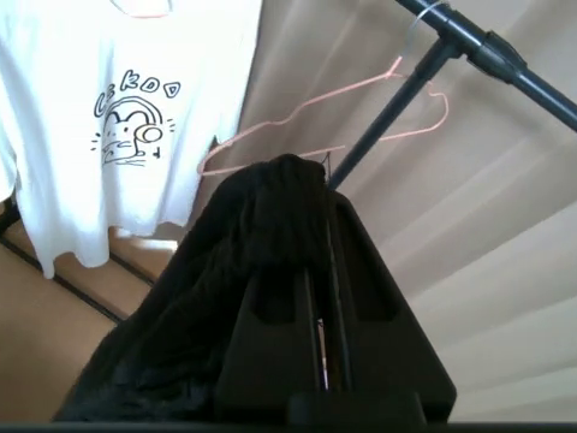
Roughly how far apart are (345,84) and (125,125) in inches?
16.44

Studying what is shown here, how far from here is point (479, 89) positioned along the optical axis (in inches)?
24.38

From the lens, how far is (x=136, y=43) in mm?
572

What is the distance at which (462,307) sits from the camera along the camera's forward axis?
949mm

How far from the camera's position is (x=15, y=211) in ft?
4.142

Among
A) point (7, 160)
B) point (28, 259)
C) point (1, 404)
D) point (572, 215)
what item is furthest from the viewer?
point (28, 259)

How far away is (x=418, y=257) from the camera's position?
922 millimetres

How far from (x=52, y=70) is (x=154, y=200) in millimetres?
470

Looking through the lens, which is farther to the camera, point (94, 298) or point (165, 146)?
point (94, 298)

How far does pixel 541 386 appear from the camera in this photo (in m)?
1.038

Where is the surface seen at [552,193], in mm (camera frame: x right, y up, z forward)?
(445, 40, 666)

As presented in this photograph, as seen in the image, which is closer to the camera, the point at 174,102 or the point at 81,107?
the point at 81,107

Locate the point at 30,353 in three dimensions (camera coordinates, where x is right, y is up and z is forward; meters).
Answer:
(-0.736, -0.390, 1.098)

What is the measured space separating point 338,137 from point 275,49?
0.201 meters

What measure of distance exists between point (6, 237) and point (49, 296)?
246 mm

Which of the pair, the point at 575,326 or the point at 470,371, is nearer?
the point at 575,326

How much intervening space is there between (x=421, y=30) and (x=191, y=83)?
15.56 inches

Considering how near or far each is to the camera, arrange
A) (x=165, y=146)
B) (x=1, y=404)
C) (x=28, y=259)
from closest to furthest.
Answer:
(x=165, y=146), (x=1, y=404), (x=28, y=259)

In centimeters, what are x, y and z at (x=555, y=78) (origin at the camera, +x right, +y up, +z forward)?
(38.2, 19.7, 56.4)

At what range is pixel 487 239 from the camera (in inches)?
30.94

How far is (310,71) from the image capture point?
0.747m

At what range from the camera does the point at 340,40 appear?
684mm

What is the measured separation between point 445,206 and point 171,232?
3.019ft
